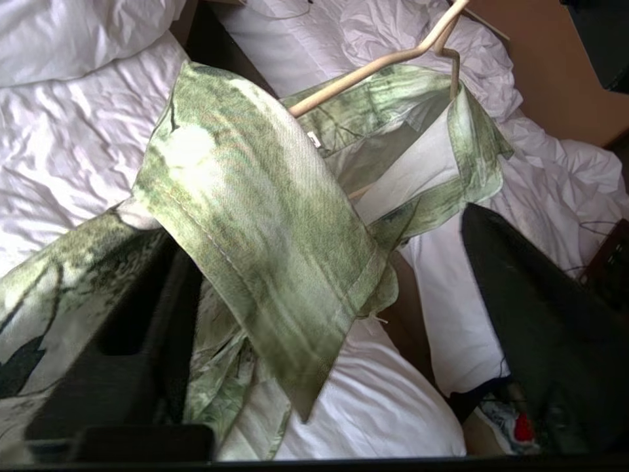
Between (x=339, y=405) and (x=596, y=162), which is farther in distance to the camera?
(x=596, y=162)

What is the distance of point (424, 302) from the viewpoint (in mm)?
1347

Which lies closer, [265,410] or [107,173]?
[265,410]

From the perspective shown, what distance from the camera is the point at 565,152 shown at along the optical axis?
173.0 cm

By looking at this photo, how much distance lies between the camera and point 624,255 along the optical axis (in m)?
1.170

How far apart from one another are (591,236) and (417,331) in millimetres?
641

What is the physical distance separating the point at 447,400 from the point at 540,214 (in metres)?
0.678

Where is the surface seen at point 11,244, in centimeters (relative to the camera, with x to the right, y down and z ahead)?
(-45.2, 1.3, 60.5)

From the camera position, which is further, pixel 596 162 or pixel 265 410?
pixel 596 162

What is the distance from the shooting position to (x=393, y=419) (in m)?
0.731

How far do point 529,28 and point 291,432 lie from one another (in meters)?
2.059

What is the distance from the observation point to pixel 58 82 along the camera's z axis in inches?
32.56

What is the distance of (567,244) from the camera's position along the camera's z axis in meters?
1.348

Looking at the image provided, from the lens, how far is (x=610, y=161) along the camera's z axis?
1770mm

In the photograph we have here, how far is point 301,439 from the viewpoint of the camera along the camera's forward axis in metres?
0.637

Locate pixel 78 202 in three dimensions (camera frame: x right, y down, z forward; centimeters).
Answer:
(-40.2, -5.6, 69.9)

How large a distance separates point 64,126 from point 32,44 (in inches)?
5.96
